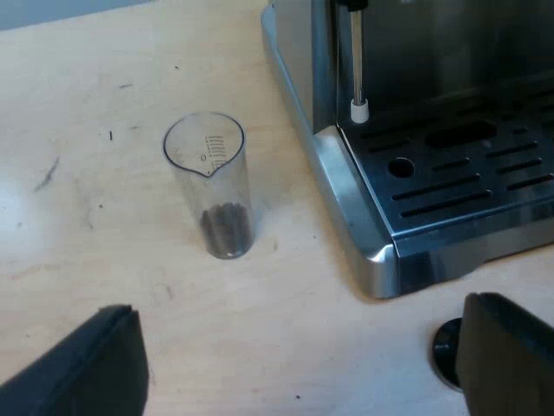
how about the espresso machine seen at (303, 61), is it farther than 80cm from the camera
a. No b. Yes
a.
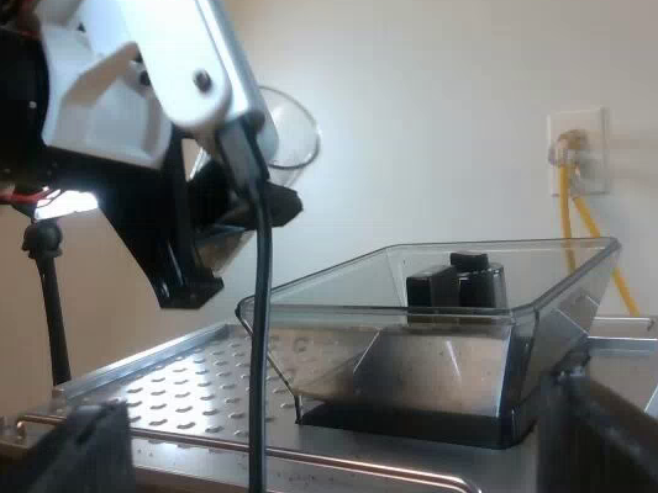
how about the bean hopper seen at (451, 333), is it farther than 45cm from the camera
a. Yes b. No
b.
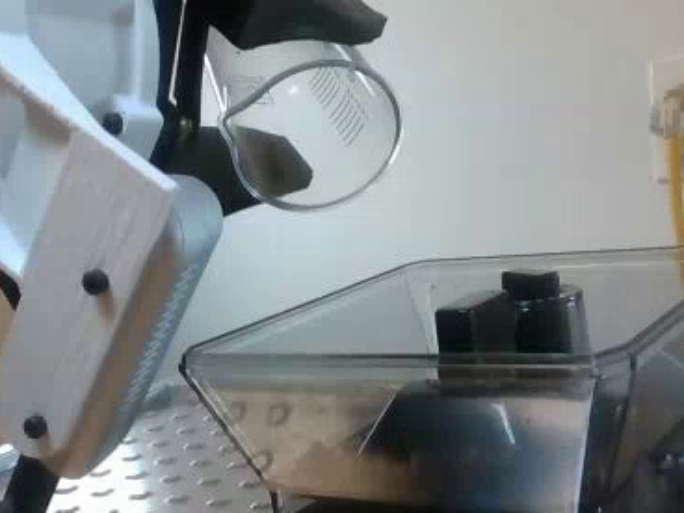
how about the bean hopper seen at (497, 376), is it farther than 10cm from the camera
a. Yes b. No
a.
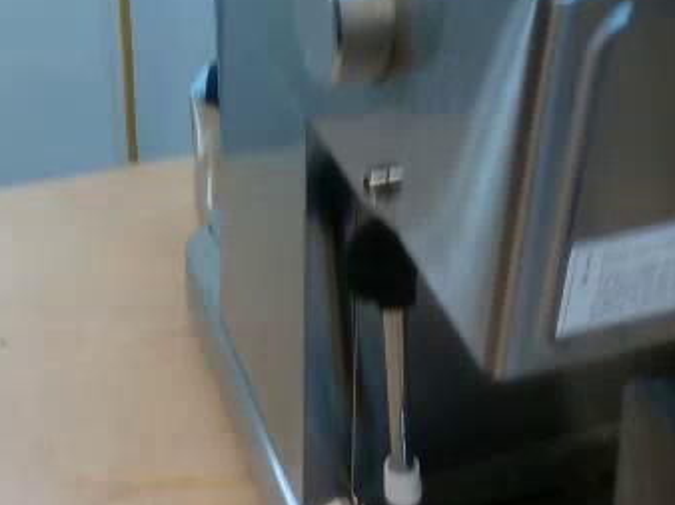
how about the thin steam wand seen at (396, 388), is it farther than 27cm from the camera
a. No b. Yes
b.
